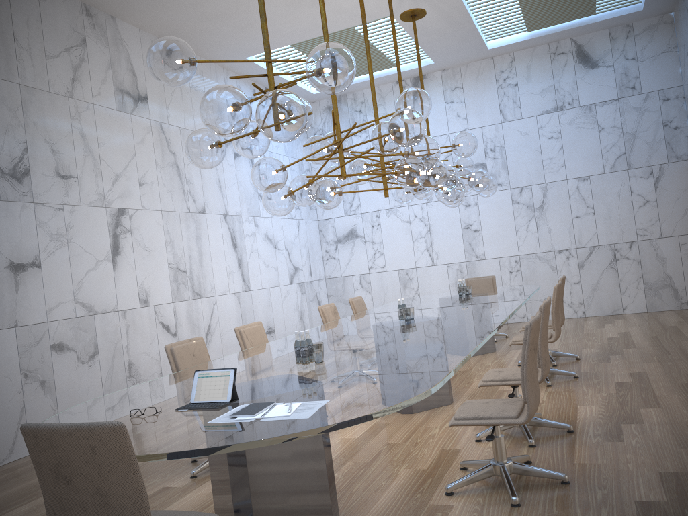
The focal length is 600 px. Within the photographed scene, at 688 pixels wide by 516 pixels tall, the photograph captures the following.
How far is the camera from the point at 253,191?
10.3m

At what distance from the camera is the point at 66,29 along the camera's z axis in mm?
6897

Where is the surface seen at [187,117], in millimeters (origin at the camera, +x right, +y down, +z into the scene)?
(-2326, -2077, 8833)

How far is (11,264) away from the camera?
5.88 metres

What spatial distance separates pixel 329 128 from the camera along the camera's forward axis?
12.5 metres

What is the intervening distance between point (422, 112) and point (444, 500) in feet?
9.28

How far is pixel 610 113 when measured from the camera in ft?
34.3

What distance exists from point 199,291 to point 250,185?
247 centimetres

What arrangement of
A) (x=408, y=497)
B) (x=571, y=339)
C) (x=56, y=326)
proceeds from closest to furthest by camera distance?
(x=408, y=497) < (x=56, y=326) < (x=571, y=339)

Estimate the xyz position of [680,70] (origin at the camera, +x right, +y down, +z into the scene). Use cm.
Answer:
(566, -315, 1001)

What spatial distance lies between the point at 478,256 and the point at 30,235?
7839 mm

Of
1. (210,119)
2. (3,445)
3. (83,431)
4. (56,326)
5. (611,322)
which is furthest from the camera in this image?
(611,322)

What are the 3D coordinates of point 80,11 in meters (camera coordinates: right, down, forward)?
(-3.16, -2.95, 7.13)

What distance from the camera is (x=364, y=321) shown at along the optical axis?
626 cm

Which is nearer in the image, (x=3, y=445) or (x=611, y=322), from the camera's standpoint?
(x=3, y=445)

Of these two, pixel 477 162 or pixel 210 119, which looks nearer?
pixel 210 119

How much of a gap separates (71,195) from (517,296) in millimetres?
5202

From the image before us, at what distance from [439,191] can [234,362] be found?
2.42 metres

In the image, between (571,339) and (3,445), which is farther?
(571,339)

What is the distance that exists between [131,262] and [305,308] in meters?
4.71

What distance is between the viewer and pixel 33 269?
6.10 m

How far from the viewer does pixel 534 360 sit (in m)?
3.45

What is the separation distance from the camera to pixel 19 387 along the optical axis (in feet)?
19.0
